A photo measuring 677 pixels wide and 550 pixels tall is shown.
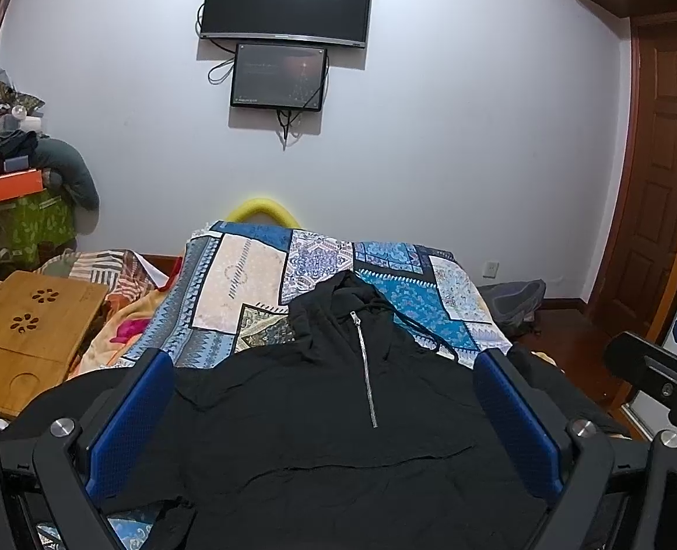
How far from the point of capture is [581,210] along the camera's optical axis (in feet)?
6.017

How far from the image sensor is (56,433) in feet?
0.199

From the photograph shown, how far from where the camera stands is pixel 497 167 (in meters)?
1.665

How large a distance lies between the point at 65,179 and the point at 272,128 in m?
1.016

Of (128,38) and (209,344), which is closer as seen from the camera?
(209,344)

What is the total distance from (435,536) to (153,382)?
31.3 cm

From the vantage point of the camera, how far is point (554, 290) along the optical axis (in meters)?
2.046

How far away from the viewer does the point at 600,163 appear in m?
1.724

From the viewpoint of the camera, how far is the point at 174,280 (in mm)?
774

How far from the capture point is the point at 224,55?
1.305 metres

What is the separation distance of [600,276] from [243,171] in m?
2.247

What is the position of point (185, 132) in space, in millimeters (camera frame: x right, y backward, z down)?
(-692, -1421, -639)

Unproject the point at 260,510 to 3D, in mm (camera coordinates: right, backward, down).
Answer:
(-73, -292, 233)

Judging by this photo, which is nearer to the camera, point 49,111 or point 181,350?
point 181,350

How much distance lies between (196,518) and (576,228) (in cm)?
235.2

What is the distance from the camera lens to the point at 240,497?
0.995 feet

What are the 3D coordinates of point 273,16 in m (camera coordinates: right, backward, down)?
(-0.266, -1.211, -1.088)

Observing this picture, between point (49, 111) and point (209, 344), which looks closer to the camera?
point (209, 344)

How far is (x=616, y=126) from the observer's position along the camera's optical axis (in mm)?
1637

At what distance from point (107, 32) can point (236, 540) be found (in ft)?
6.331

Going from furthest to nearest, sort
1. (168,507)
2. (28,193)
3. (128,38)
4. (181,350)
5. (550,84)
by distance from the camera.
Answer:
1. (550,84)
2. (128,38)
3. (28,193)
4. (181,350)
5. (168,507)

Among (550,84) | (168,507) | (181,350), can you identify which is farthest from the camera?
(550,84)

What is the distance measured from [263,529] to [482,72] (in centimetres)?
187.8
